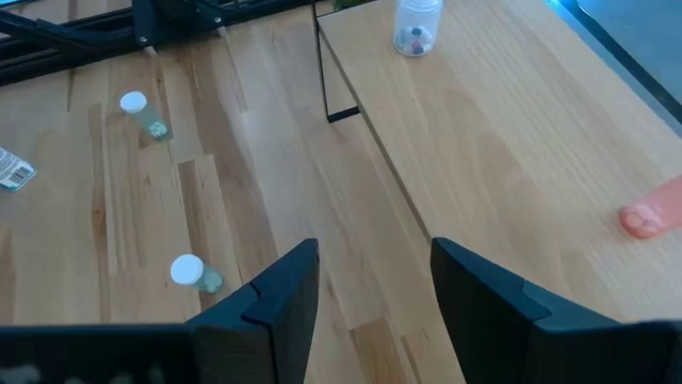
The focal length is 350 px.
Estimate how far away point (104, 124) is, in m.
0.45
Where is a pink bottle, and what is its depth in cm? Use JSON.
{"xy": [652, 217], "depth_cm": 20.0}
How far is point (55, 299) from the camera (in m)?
0.35
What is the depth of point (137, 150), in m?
0.43
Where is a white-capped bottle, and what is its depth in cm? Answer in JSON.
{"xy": [193, 273], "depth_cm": 29.8}
